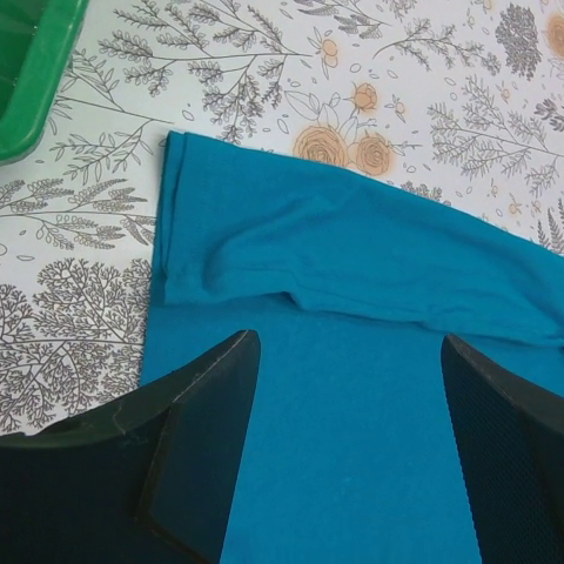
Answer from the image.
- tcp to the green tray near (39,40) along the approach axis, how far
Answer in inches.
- 3.6 inches
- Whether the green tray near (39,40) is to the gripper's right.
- No
